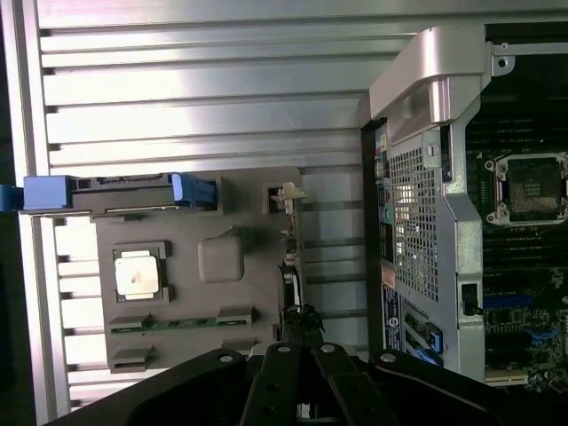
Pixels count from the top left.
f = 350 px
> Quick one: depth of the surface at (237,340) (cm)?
37.1 centimetres
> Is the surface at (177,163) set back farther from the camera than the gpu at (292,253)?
Yes
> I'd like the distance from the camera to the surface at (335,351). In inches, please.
4.3 inches
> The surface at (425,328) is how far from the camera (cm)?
26.3 centimetres
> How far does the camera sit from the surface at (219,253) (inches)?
9.1 inches
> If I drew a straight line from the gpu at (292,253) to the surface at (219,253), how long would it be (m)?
0.088 metres
